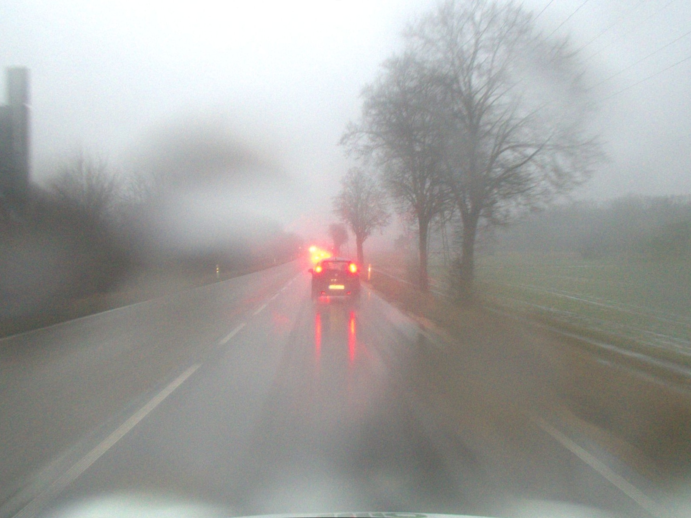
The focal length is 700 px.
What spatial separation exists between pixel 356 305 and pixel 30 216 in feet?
32.7

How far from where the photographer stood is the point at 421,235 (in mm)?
38841

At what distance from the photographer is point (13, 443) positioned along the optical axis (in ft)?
18.7

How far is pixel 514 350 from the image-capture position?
11.5 metres

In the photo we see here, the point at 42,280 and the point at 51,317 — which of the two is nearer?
the point at 51,317

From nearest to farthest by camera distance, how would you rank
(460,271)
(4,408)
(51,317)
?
(4,408) → (51,317) → (460,271)

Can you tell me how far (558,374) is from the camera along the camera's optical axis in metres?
9.56

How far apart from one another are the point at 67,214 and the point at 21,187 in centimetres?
1257

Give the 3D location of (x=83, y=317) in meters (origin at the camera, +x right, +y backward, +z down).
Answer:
(-6.23, -16.50, 1.33)

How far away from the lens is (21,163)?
17.5 metres

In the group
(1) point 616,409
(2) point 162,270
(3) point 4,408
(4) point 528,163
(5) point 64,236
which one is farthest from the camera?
(2) point 162,270

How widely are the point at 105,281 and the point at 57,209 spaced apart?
15.6 ft

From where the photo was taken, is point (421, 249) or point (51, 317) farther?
point (421, 249)

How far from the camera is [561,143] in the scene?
23650mm

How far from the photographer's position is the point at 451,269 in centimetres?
2764

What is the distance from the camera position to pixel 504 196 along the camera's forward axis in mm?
22725

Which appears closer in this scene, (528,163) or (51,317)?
(51,317)

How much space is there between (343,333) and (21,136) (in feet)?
35.7

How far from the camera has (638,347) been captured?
2314 centimetres

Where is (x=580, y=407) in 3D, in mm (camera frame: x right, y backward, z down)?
(2518, -7533, 1522)

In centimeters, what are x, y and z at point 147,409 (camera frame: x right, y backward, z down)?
(-200, -702, 144)

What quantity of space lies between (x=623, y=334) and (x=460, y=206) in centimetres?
759

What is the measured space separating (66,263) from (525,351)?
23.7 meters
